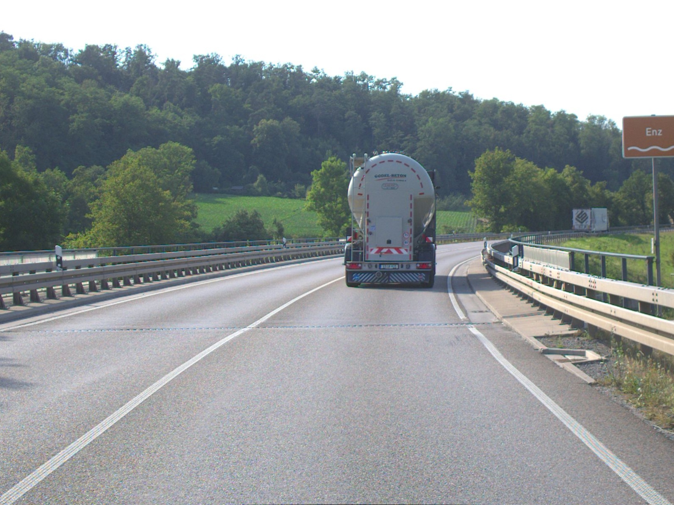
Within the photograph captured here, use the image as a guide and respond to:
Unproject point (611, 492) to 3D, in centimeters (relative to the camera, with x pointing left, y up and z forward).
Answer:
(-161, -140, 845)

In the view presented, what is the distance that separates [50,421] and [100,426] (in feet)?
1.96

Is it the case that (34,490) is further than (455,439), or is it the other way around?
(455,439)

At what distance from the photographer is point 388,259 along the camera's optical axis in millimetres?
39829

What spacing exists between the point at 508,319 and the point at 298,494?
17.5 meters

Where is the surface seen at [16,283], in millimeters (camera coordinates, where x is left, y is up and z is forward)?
(5867, -569, 26439)

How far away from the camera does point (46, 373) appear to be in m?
15.0

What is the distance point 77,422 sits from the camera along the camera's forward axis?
11.3 m

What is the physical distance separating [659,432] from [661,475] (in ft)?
6.43

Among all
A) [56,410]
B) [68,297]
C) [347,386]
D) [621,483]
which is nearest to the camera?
[621,483]

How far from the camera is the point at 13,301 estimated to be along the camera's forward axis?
2730cm

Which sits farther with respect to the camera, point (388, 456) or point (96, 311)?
point (96, 311)

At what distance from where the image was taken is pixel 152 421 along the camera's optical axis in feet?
37.3

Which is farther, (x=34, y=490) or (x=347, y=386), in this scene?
(x=347, y=386)

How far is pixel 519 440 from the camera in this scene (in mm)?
10531

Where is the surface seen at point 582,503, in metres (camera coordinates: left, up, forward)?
(-1.37, -1.40, 8.07)

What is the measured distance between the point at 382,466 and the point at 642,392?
509 centimetres

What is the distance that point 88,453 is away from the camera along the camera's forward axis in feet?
32.2

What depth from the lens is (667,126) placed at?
68.0 ft

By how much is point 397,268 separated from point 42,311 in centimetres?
1523

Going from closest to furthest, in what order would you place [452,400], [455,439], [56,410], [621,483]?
[621,483] → [455,439] → [56,410] → [452,400]

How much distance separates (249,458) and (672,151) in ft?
41.3

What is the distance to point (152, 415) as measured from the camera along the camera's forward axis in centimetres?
1171
